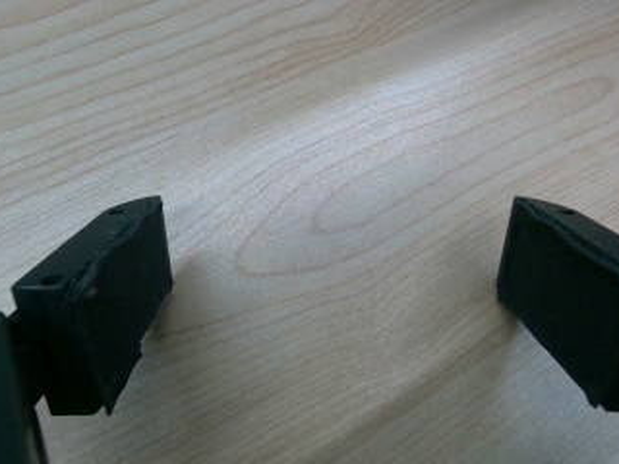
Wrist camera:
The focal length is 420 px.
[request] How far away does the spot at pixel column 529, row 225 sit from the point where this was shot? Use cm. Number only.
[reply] 8.2
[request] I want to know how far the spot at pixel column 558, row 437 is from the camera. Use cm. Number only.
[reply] 8.9
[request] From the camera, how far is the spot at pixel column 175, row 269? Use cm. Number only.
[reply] 10.2
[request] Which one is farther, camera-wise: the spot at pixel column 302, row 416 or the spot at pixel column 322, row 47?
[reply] spot at pixel column 322, row 47
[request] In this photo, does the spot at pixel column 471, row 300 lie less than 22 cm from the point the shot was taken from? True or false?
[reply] true
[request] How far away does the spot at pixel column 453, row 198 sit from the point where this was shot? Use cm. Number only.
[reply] 11.2
